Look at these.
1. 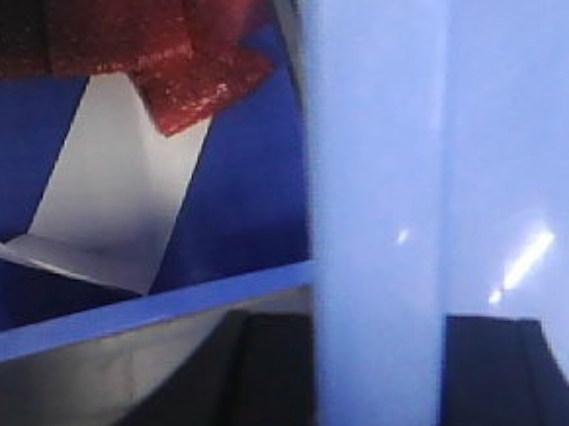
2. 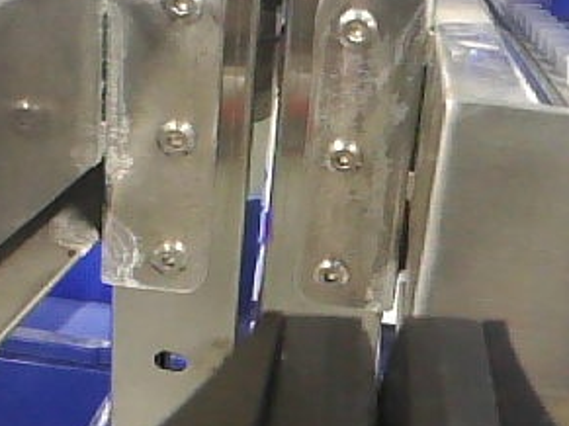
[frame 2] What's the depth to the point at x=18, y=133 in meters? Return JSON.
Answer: {"value_m": 0.279}
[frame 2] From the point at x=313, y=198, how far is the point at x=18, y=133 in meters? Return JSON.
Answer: {"value_m": 0.108}
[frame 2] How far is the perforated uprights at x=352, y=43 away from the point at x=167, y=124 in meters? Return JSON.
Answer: {"value_m": 0.071}
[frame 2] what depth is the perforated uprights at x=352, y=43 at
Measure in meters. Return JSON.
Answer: {"value_m": 0.326}
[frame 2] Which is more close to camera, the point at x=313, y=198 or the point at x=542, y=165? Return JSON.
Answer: {"value": "point at x=542, y=165"}
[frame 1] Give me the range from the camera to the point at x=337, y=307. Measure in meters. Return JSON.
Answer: {"value_m": 0.089}
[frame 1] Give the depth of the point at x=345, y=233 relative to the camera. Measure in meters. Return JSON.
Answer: {"value_m": 0.087}
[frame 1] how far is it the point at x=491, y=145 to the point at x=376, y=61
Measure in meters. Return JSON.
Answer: {"value_m": 0.095}
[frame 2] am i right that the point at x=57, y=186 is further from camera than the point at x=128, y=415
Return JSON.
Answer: {"value": false}
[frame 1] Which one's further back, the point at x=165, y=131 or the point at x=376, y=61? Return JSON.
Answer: {"value": "point at x=165, y=131"}
